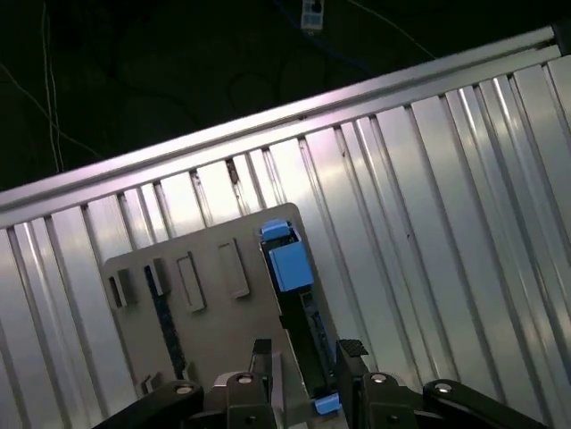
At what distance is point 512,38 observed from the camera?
381 mm

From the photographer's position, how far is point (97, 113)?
1.200 m

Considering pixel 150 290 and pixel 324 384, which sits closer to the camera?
pixel 324 384

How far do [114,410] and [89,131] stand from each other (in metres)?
1.090

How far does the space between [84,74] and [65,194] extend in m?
1.051

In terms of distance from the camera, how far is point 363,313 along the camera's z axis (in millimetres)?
370

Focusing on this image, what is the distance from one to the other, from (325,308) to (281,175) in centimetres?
14.5

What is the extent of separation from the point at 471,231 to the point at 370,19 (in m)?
1.101

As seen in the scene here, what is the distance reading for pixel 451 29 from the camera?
1.224 meters

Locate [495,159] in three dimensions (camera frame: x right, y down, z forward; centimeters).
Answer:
(22.9, -6.4, 37.9)

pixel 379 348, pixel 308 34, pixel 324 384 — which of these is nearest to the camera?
pixel 324 384

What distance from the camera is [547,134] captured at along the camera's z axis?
38.1cm

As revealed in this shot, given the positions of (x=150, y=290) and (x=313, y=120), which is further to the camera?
(x=313, y=120)

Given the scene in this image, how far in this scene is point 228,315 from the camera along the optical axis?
357 mm

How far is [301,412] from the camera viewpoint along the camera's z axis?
0.358 meters

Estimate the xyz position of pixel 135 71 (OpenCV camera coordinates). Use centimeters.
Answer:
(-50.6, -50.3, 120.0)

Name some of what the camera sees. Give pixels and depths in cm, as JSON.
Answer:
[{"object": "dark narrow strip", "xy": [161, 304], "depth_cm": 34.4}]

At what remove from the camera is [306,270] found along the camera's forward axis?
8.32 inches
